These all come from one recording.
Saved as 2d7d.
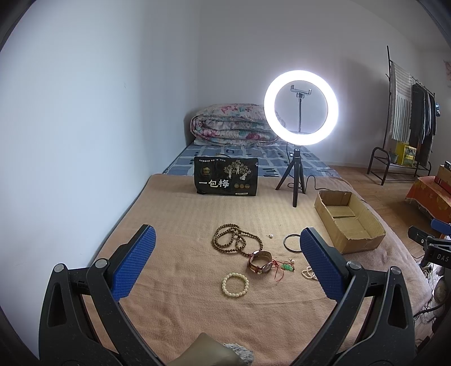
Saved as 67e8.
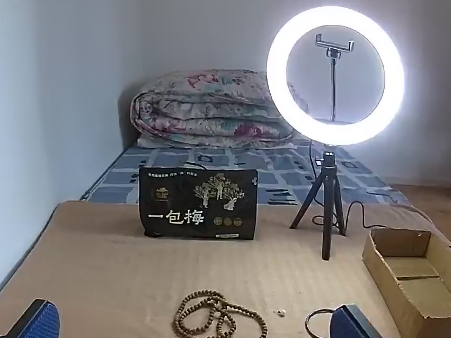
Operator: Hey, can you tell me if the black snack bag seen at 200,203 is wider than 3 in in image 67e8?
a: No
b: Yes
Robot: b
